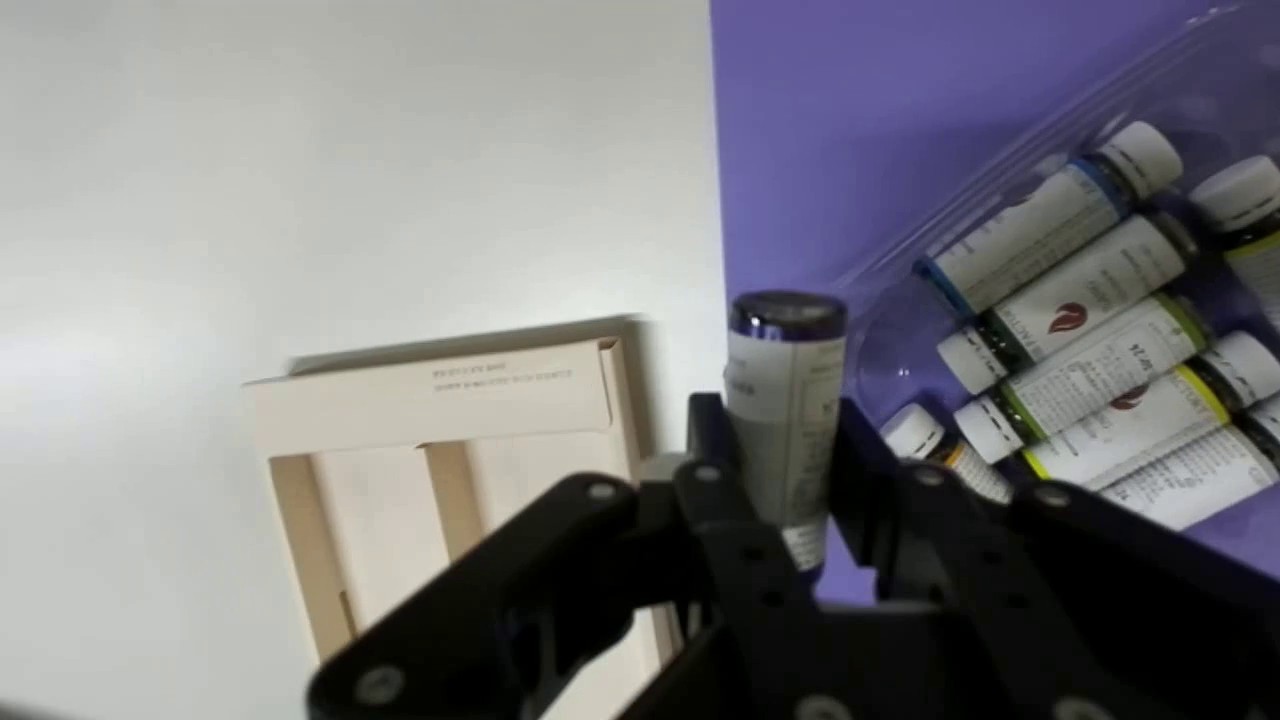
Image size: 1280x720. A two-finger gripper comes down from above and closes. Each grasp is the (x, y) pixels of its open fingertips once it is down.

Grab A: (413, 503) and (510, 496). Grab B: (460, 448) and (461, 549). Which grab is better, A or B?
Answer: A

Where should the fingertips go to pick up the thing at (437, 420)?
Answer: [[397, 316], [406, 468]]

